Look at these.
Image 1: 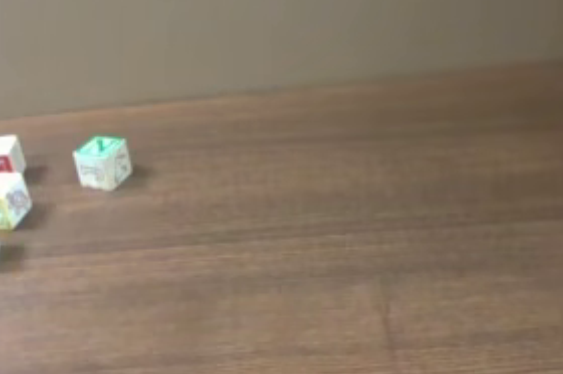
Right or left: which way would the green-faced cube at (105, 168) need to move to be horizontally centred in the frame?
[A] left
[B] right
B
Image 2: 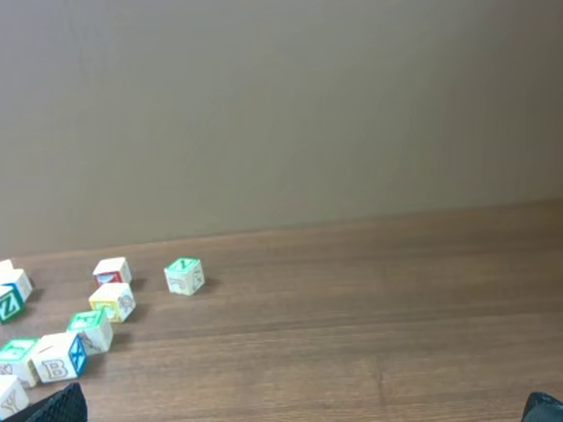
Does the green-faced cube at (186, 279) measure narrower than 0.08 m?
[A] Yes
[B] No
A
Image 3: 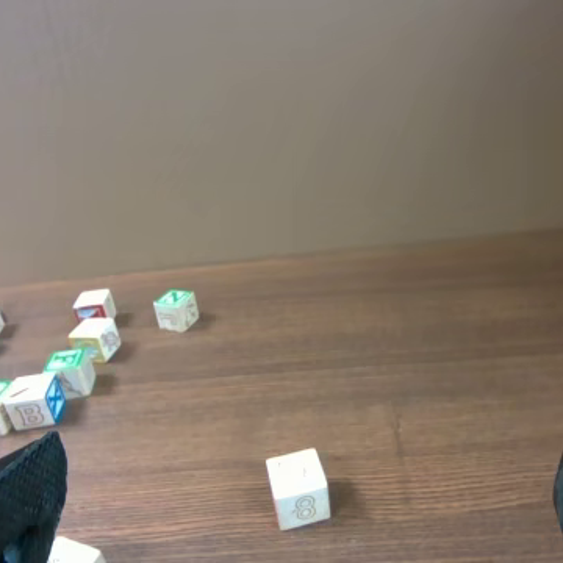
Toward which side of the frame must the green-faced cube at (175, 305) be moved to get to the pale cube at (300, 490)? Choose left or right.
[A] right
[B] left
A
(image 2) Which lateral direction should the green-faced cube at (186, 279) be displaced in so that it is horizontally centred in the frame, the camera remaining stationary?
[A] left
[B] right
B
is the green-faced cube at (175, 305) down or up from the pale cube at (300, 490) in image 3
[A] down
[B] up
B
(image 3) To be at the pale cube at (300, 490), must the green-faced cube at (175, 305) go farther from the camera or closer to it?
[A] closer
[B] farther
A
